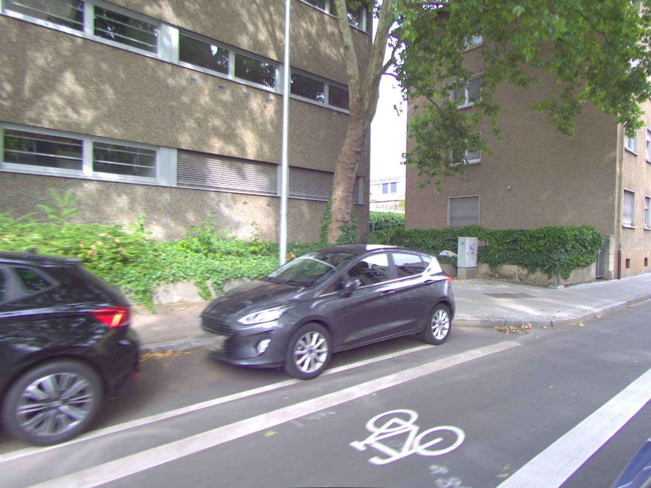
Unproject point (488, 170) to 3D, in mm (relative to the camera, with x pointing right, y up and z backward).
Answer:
(7750, 3354, -18957)

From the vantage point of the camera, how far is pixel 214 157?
13927 mm

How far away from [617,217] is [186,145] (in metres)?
15.8

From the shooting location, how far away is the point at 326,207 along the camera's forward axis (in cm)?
1218

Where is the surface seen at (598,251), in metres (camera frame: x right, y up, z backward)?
(9.17, -0.24, -13.30)

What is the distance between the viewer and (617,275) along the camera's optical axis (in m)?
15.0

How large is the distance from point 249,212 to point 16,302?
11763 mm

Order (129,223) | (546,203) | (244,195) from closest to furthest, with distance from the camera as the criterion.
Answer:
(129,223), (244,195), (546,203)

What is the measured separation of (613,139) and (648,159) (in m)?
4.18

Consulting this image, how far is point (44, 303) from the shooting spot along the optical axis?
311 cm

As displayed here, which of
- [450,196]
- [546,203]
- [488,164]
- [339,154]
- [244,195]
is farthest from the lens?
[450,196]

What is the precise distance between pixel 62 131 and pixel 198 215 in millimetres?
4286

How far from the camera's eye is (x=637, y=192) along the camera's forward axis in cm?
1664

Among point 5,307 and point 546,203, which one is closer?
point 5,307

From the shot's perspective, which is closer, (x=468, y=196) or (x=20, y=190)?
(x=20, y=190)

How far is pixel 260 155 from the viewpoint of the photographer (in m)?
14.8

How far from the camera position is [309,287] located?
4701mm

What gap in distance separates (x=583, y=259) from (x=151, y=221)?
13.3 m

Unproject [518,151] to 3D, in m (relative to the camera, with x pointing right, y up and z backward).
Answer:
(9.08, 4.19, -18.69)

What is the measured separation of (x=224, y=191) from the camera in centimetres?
1406

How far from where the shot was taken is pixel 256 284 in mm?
5121

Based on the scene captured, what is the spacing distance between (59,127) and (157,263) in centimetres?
610

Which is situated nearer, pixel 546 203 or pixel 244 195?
pixel 244 195
